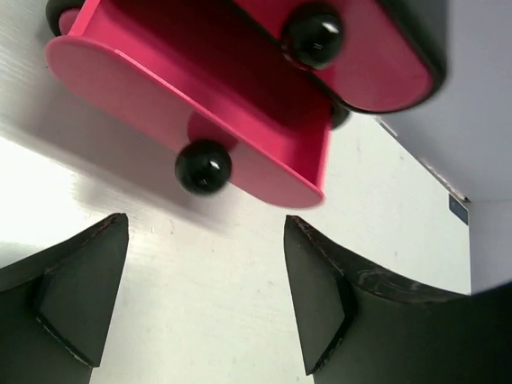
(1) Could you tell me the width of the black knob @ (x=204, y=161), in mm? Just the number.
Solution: 29
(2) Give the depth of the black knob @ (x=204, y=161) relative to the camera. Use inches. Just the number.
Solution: 7.1
